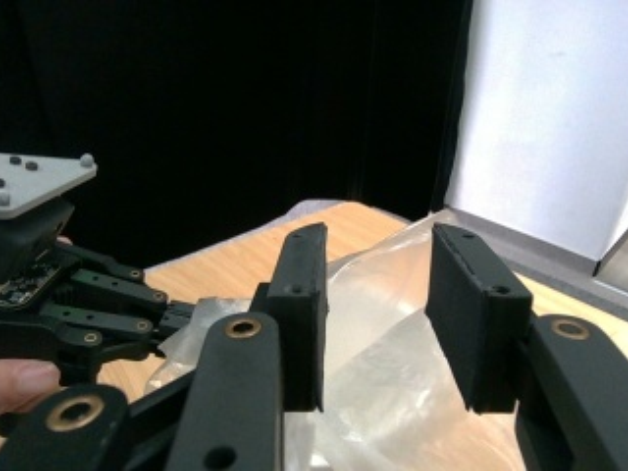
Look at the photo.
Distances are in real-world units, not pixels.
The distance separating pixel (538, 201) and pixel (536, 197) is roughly 0.02 meters.
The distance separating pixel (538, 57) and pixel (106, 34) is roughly 1.45 meters.
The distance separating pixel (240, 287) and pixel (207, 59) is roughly 0.91 meters.
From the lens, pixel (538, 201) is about 1.76 meters away.
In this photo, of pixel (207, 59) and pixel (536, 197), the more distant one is pixel (536, 197).
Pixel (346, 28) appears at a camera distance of 1.45 meters.
